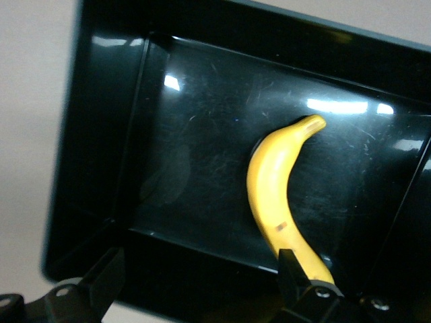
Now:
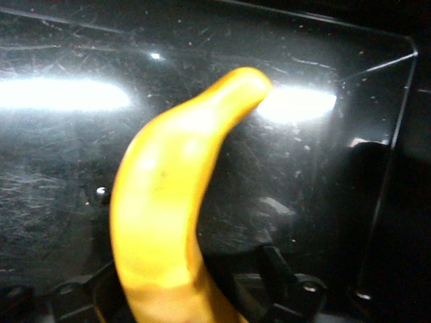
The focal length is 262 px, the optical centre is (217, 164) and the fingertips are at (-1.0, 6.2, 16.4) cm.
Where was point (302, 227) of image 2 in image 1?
[362, 199]
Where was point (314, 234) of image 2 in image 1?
[368, 204]
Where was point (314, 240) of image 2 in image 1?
[367, 207]
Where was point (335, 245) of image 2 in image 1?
[378, 212]
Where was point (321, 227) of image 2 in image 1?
[372, 201]
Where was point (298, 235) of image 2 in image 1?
[359, 204]
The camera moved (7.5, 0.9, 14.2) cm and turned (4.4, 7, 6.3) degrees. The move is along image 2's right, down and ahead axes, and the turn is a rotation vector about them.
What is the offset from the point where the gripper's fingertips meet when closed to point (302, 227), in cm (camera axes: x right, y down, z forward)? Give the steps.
Same point in image 1: (362, 199)
Lens distortion: small, but there's too little parallax to triangulate reliably
Depth ≈ 14.4 cm
Right of the camera = (x - centre x) * depth / focal length = (302 - 217) * 14.4 / 262 = 4.7 cm
Down from the camera = (y - centre y) * depth / focal length = (227 - 164) * 14.4 / 262 = 3.5 cm
Offset = (right, down, depth) - fingertips = (4.7, 3.5, 14.4) - (-1.0, 6.2, 16.4) = (5.7, -2.7, -2.0) cm
Between the fingers? no
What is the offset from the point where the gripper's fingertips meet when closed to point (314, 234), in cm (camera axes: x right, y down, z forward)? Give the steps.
Same point in image 1: (368, 204)
Lens distortion: small
Without the rotation = (368, 204) rotated by (-4.4, -7, -6.3) degrees = (334, 207)
Disparity in y = 207 - 234 = -27 px
Pixels from centre = 207 - 164 = 43 px
Depth = (focal length * move down - pixels from centre * move ahead) / disparity = (262 * 0.9 - 43 * 14.2) / (-27) = (235.8 - 610.6) / (-27) = -374.8 / (-27) = 13.9 cm
Right of the camera = (x - centre x) * depth / focal length = (314 - 217) * 13.9 / 262 = 5.1 cm
Down from the camera = (y - centre y) * depth / focal length = (234 - 164) * 13.9 / 262 = 3.7 cm
Offset = (right, down, depth) - fingertips = (5.1, 3.7, 13.9) - (-1.0, 6.2, 16.4) = (6.1, -2.5, -2.5) cm
Between the fingers? no
